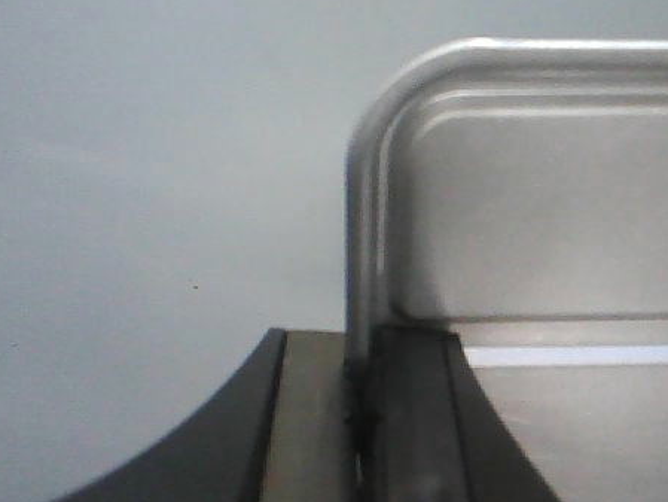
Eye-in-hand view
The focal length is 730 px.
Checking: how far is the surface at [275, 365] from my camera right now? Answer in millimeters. 111 mm from the camera.
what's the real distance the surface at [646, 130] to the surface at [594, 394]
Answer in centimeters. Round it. Approximately 5 cm.
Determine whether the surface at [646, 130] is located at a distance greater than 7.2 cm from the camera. Yep
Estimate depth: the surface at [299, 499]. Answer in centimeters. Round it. Approximately 8 cm.
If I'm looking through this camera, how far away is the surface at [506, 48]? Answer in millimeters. Looks like 109 mm.
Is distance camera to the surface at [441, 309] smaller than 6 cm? Nope
